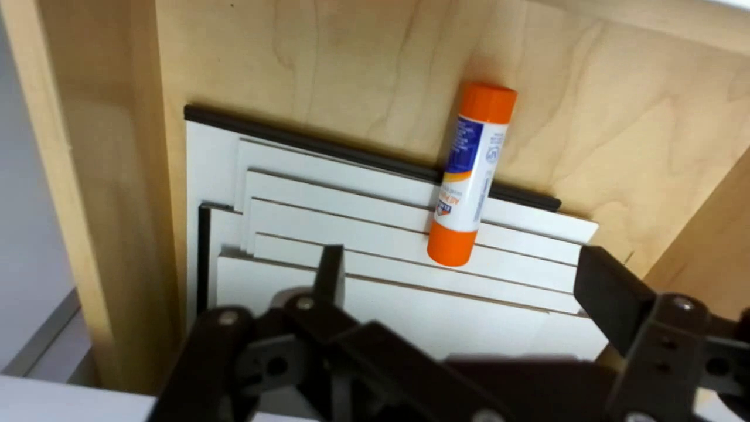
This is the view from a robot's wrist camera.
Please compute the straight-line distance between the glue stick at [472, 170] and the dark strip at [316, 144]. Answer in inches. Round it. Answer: Approx. 4 in
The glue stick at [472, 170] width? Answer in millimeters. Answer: Approx. 28 mm
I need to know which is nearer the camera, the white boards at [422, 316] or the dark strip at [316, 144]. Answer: The dark strip
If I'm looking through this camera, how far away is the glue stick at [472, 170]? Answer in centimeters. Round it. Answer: Approx. 24 cm
